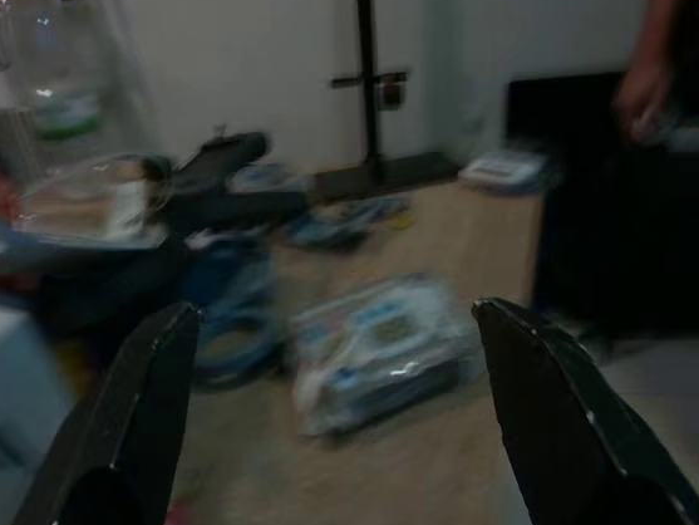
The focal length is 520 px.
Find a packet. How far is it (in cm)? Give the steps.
Position in the image: (379, 347)
Opposite edges: (351, 293), (399, 408)
Apparent span = sqrt((399 - 351)^2 + (408 - 293)^2) = 125 px
Physical span ≈ 7.1 cm
Depth = focal length * physical span / apparent span = 520 * 7.1 / 125 = 29.5 cm
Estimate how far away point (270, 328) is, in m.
0.327
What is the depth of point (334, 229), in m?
0.457
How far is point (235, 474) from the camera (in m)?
0.237
